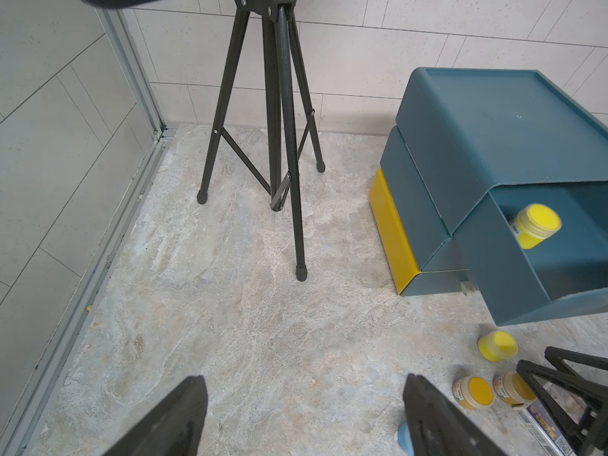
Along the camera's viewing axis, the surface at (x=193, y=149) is 54.9 centimetres out.
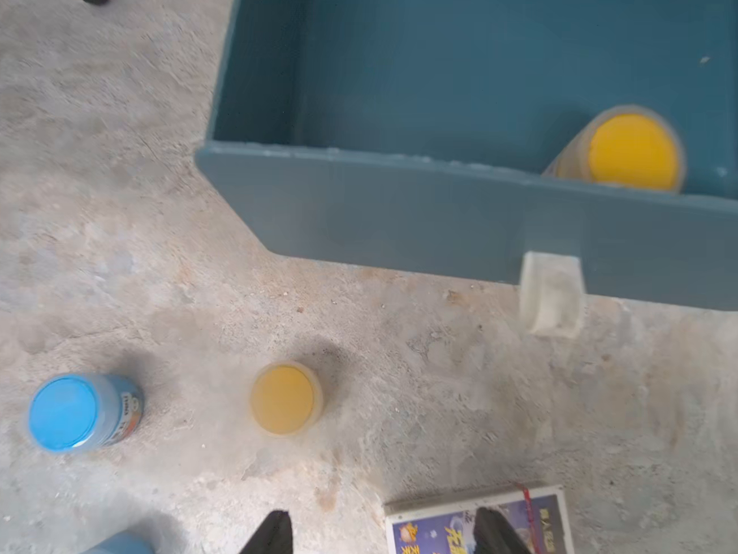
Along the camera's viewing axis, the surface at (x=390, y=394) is 20.3 centimetres out.
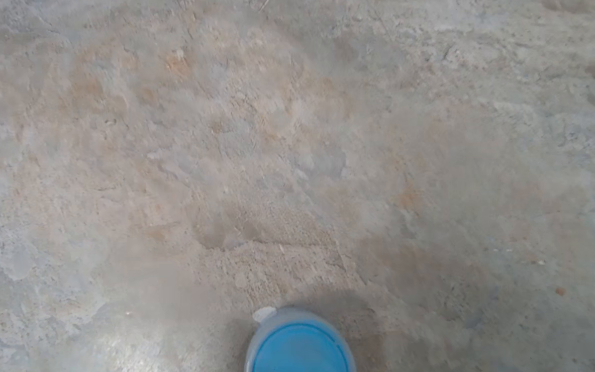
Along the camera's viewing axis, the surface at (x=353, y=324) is 13.2 centimetres out.
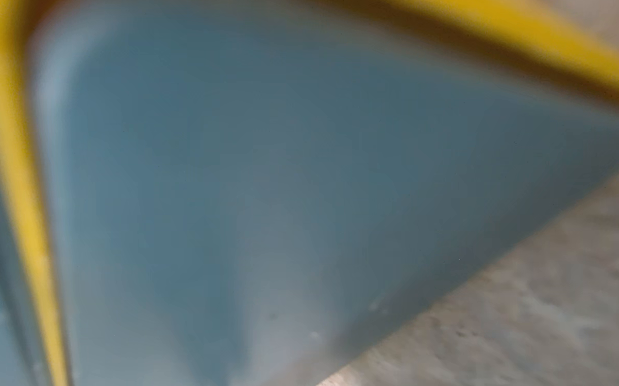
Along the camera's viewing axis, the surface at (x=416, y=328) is 8.9 centimetres out.
